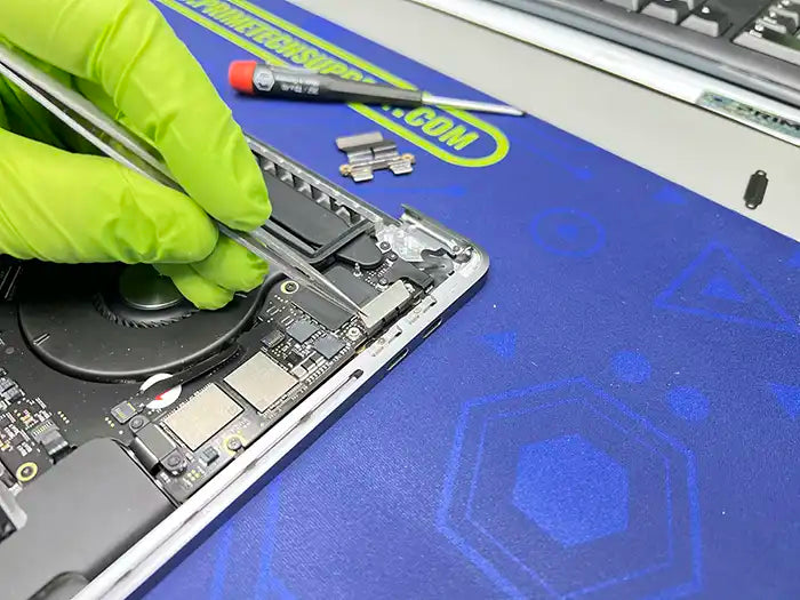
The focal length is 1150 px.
The z-distance from the camera to the small metal part on mat at pixel (372,156) is 45 cm.
The z-distance from the camera to the screwdriver is 48 cm.
The z-distance from the camera to the black keyboard key at pixel (706,22) is 44 cm.
The z-distance from the camera to the spot at (343,399) is 37 cm.
The z-distance from the camera to the spot at (740,40) is 44 cm.
The z-distance from the camera to the spot at (662,296) is 41 cm.
From the lens, the spot at (57,41) is about 33 cm away.
